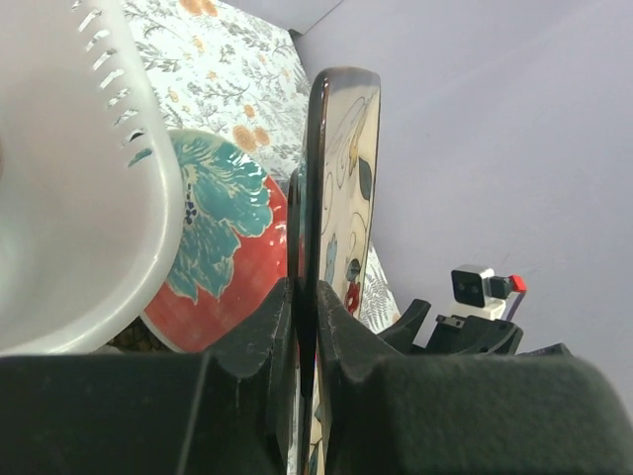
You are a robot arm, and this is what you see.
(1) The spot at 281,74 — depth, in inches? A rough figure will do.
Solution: Around 26 in.
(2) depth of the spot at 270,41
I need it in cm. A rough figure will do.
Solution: Around 66 cm.
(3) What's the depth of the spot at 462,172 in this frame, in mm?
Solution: Around 648 mm.
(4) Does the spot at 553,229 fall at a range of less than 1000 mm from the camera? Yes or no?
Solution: Yes.
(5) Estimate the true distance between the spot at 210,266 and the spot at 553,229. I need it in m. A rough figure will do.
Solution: Around 0.53 m.
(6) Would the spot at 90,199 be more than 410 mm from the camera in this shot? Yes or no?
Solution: No.
